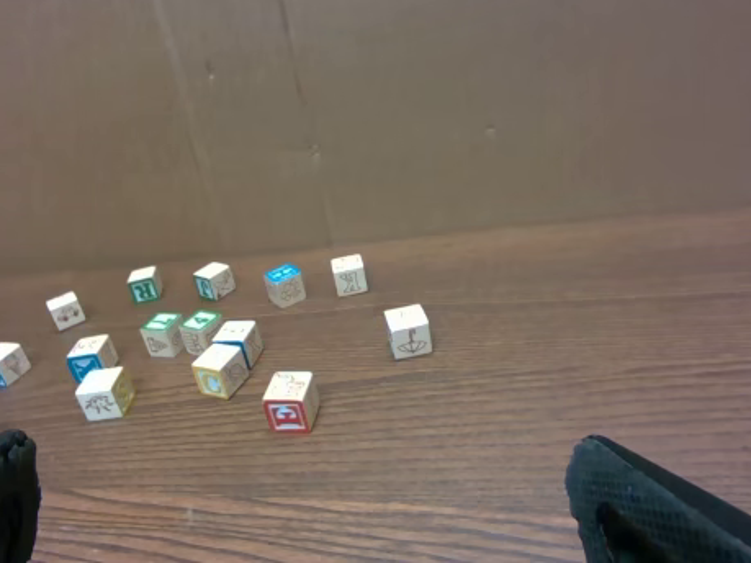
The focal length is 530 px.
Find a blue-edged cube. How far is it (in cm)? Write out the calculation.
Position in the image: (94, 355)
Edges: (69, 366), (112, 345)
Size in pixels = √((112 − 69)² + (366 − 345)²) = 48 px
Real size ≈ 4.1 cm
Depth = focal length × real size / size in pixels = 530 × 4.1 / 48 = 45.3 cm
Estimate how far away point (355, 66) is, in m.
0.561
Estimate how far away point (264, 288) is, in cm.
58.8
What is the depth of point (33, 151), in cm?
71.7
